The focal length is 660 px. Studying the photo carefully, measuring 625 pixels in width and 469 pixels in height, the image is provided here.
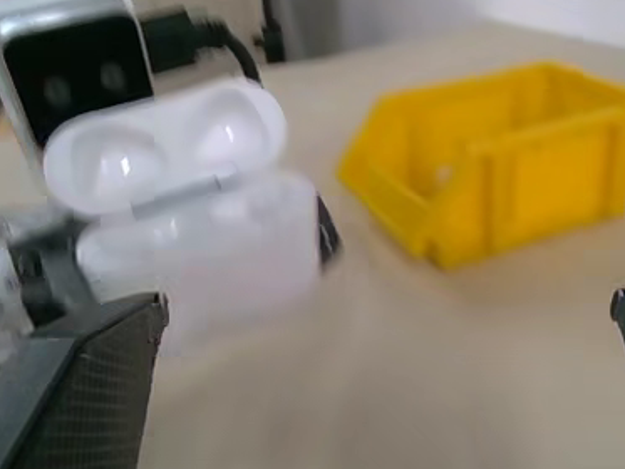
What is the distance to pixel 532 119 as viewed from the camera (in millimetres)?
508

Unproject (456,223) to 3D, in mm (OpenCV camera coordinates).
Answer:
(84, -7, 382)

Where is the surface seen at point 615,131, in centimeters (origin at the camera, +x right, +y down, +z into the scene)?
(18.7, -6.4, 39.7)

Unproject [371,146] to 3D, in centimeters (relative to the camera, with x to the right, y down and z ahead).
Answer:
(4.1, -6.1, 45.9)

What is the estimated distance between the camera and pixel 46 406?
0.212ft

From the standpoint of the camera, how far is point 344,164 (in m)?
0.456

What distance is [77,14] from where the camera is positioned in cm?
21.7

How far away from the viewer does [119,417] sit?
0.081 metres

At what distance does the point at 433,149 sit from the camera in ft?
1.573

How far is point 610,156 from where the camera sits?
1.335 ft

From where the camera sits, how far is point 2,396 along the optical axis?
0.067m

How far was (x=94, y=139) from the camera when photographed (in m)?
0.213
